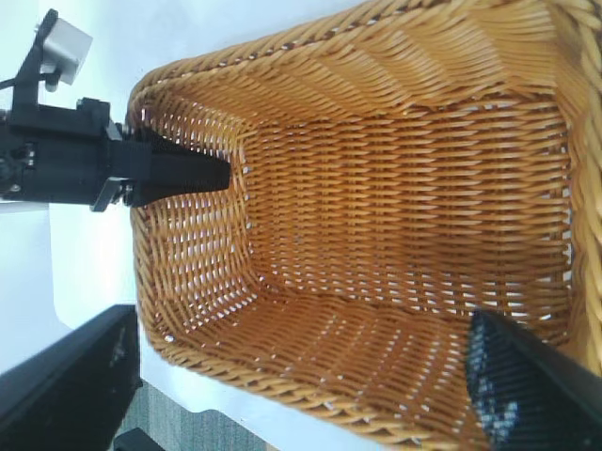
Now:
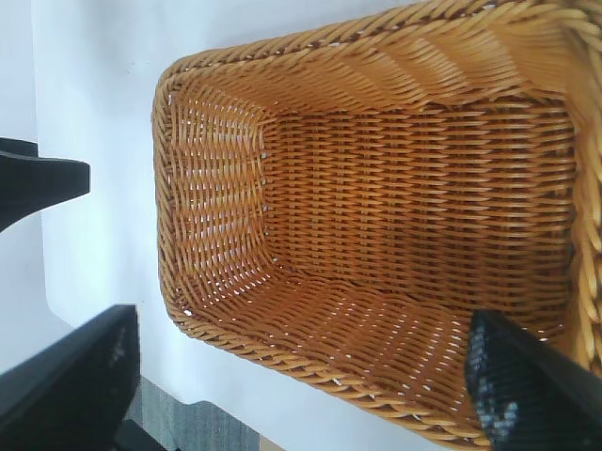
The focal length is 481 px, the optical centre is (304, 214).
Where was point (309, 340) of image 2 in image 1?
[298, 362]
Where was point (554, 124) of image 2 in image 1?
[544, 120]
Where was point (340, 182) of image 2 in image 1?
[325, 194]
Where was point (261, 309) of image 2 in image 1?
[247, 331]
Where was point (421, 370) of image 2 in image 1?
[419, 389]
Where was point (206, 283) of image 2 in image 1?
[188, 306]
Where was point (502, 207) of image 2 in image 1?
[495, 210]
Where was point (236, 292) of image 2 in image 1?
[220, 315]
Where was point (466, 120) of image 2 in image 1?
[452, 121]
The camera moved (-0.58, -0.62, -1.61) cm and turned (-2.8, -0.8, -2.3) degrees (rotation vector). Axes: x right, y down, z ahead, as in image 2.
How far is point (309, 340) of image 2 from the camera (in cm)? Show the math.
Same point in image 1: (298, 362)
Lens distortion: small
Without the rotation = (298, 362) rotated by (2.8, 0.8, 2.3) degrees = (299, 336)
Parallax in x = 299 - 309 = -10 px
Pixels from centre = 299 - 304 = -5 px
Depth = (focal length * move right - pixels from centre * move ahead) / parallax = (481 * (-0.58) - (-5) * (-1.61)) / (-10) = (-278.98 - 8.05) / (-10) = -287.03 / (-10) = 28.7 cm
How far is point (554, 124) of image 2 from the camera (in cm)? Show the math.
Same point in image 1: (544, 120)
Lens distortion: small
Without the rotation = (544, 120) rotated by (2.8, 0.8, 2.3) degrees = (559, 105)
Parallax in y = 105 - 124 = -19 px
Pixels from centre = 105 - 214 = -109 px
Depth = (focal length * move down - pixels from centre * move ahead) / parallax = (481 * (-0.62) - (-109) * (-1.61)) / (-19) = (-298.22 - 175.49) / (-19) = -473.71 / (-19) = 24.9 cm
